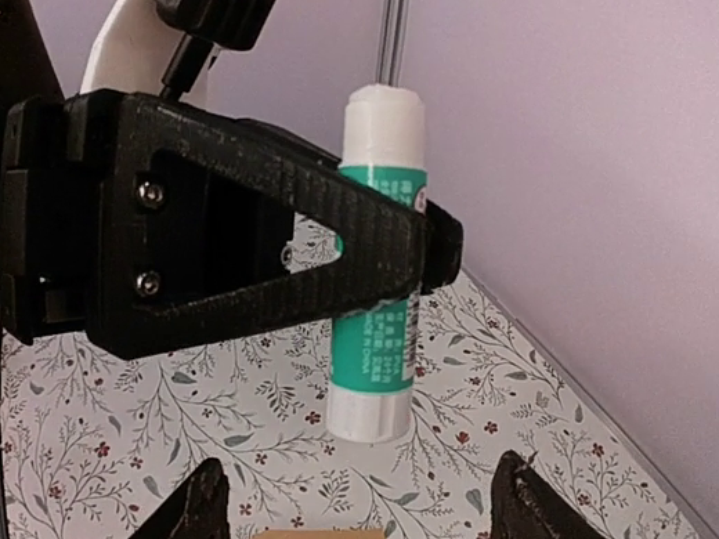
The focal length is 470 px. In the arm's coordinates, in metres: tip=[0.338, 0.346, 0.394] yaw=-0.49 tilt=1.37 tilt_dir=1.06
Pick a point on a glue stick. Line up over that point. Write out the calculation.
Glue stick: pixel (383, 156)
Going straight down, the gripper lands: below the image
Gap right in the image ≈ 0.000 m
Gap up in the image ≈ 0.041 m
Image right, in the arm's axes = (cos(yaw), sin(yaw)) = (cos(-0.49), sin(-0.49)) = (0.882, -0.471)
Image up, in the arm's axes = (-sin(yaw), cos(yaw)) = (0.471, 0.882)
Move = gap right * image right + gap up * image up = 0.000 * (0.882, -0.471) + 0.041 * (0.471, 0.882) = (0.019, 0.036) m
New position = tip + move = (0.338, 0.346) + (0.019, 0.036) = (0.357, 0.382) m
Length of the move = sqrt(0.019^2 + 0.036^2) = 0.041 m
Already lined up (within 0.02 m)? 0.041 >= 0.02, so no
